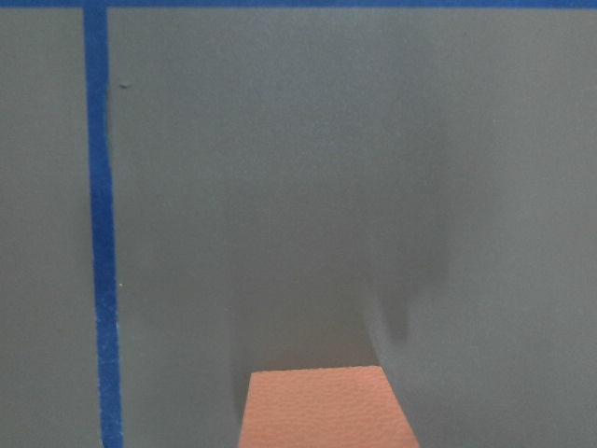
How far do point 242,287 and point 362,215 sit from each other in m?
0.065

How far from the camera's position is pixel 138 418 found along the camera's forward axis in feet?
0.673

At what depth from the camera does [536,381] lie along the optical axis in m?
0.210

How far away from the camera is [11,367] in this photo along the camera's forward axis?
201 millimetres

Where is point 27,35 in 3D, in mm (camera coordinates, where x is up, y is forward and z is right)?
(81, 186, -118)

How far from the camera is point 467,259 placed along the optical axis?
0.666ft

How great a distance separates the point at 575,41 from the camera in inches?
7.61

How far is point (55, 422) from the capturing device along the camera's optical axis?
0.204 m

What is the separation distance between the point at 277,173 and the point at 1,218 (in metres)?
0.127

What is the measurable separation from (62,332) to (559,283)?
0.773ft

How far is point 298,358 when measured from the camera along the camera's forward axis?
0.205 meters

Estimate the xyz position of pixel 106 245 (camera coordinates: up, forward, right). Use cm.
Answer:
(-1.1, 19.7, -8.8)

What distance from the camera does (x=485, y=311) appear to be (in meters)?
0.206

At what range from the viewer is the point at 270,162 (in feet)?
0.641

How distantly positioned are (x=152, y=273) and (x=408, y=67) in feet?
0.489

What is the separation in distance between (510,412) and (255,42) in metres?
0.214

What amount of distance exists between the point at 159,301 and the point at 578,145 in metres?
0.207

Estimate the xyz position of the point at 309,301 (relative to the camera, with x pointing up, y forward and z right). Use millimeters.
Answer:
(-37, 202, 5)
